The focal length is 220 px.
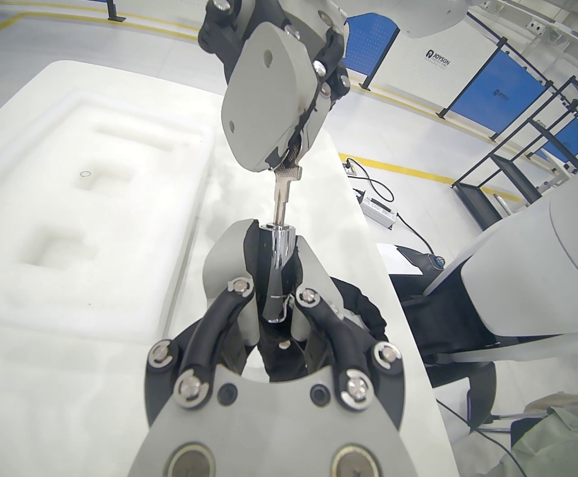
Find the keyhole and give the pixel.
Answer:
(275,225)

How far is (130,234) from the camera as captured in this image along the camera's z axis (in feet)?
0.672

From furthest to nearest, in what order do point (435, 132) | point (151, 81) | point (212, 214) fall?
point (435, 132), point (151, 81), point (212, 214)

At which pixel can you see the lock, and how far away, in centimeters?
[278,258], 11.2 centimeters

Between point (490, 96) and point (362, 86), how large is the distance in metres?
2.108

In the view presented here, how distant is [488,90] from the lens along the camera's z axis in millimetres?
2845

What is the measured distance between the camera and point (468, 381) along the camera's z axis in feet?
1.767

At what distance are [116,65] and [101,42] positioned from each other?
0.465 meters

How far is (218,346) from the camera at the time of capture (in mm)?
72

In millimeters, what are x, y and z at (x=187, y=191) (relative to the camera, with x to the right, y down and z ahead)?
(-105, -60, 252)

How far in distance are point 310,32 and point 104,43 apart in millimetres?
2563

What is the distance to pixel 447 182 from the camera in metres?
2.034

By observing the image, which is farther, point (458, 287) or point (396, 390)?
point (458, 287)

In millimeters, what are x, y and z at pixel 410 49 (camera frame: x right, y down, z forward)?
(1623, -2336, 2425)

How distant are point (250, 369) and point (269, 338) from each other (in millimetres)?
125

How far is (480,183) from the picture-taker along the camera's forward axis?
7.155ft

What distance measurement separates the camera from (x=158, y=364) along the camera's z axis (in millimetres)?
67

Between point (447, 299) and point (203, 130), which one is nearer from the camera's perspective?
point (203, 130)

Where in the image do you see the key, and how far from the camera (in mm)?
(282, 198), 114 mm

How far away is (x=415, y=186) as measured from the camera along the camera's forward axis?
1.788 meters
